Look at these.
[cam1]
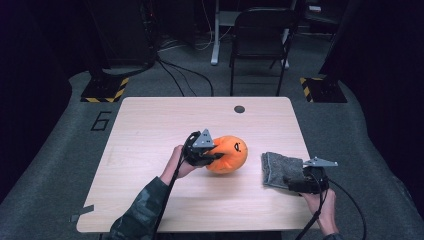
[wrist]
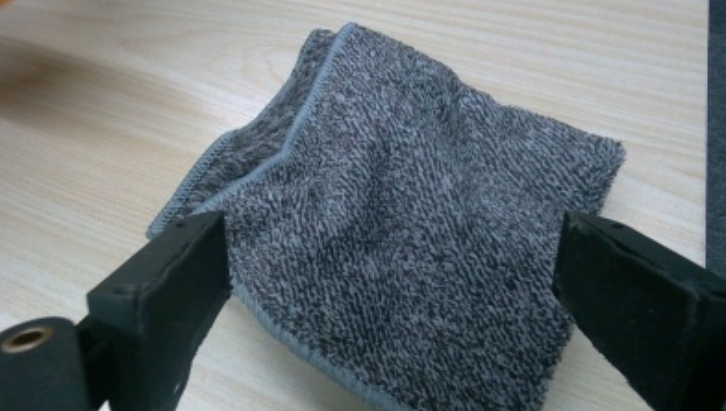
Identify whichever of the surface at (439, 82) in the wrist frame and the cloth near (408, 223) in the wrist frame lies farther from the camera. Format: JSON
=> {"answer": "surface at (439, 82) in the wrist frame"}
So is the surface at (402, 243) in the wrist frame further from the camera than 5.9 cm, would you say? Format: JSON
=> {"answer": true}
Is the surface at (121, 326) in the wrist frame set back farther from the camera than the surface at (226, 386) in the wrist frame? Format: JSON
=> {"answer": false}
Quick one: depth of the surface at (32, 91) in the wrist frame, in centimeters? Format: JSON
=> {"answer_cm": 21.4}
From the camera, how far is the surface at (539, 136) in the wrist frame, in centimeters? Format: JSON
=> {"answer_cm": 16.1}
